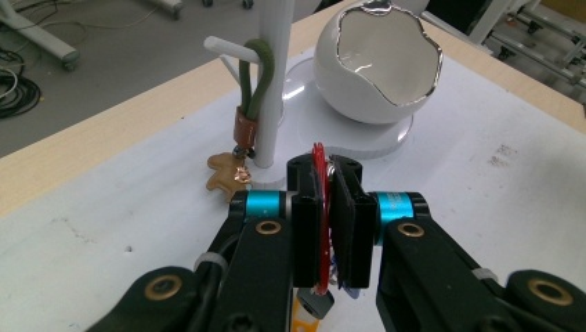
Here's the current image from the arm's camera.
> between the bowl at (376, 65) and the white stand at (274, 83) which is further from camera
The bowl.
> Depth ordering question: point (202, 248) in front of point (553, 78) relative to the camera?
Yes.
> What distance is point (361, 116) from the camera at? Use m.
About 0.311 m.
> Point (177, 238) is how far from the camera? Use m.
About 0.252 m.
